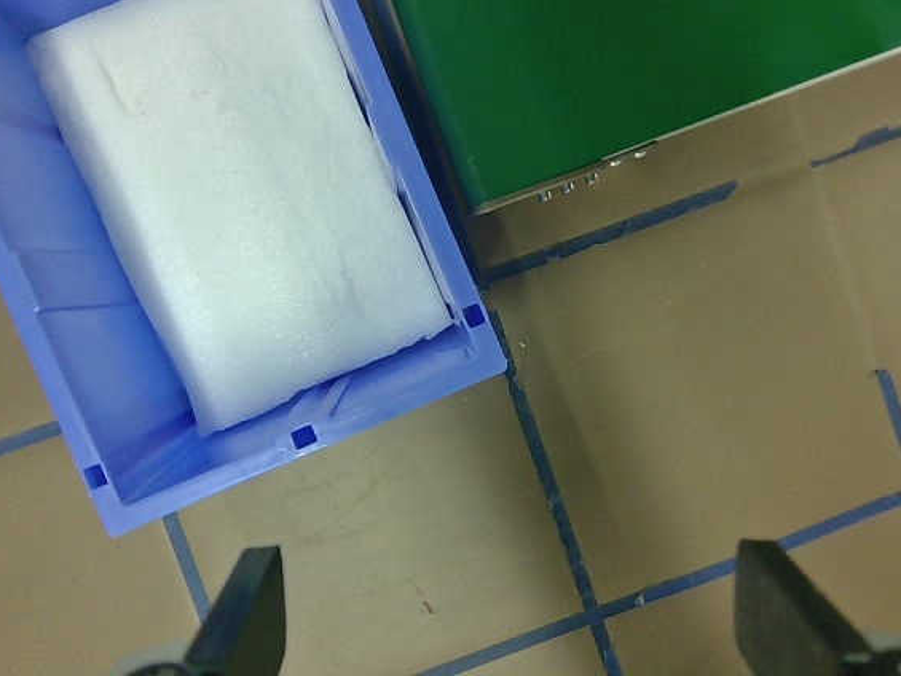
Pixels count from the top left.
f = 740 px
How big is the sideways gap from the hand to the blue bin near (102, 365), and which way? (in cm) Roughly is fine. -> 19 centimetres left
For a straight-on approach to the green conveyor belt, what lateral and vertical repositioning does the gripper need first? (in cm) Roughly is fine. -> 6 centimetres right and 17 centimetres up
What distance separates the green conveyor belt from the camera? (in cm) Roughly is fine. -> About 41 centimetres
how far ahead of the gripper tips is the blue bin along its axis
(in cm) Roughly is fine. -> About 22 centimetres
